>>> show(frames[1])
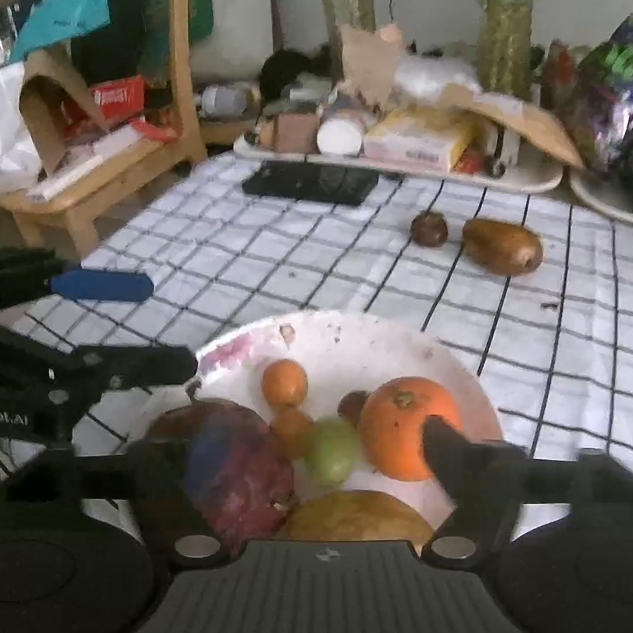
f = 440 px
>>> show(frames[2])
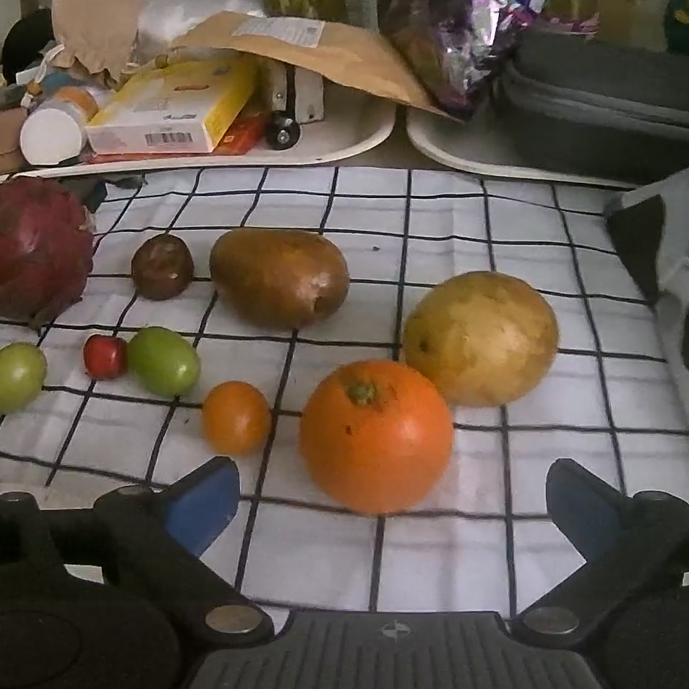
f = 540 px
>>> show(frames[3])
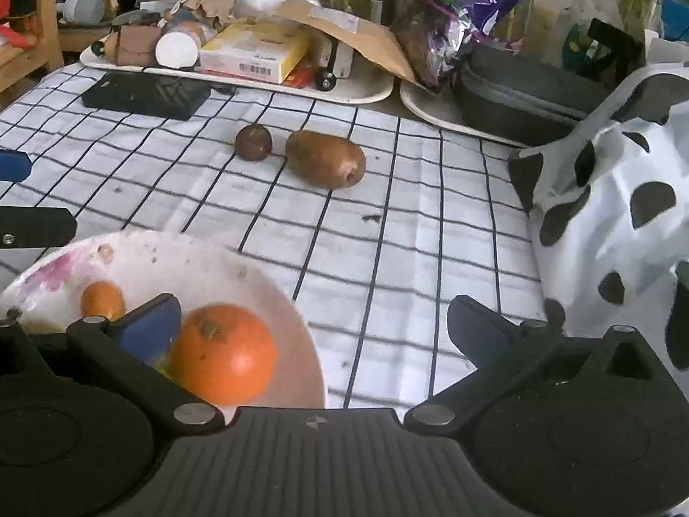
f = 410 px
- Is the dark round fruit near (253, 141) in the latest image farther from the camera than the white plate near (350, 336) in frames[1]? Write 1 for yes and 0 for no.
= 1
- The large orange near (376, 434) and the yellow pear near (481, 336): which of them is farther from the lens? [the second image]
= yellow pear
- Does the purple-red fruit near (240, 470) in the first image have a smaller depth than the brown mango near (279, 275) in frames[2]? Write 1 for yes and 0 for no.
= 1
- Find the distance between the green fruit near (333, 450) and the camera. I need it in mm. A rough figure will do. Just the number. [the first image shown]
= 205
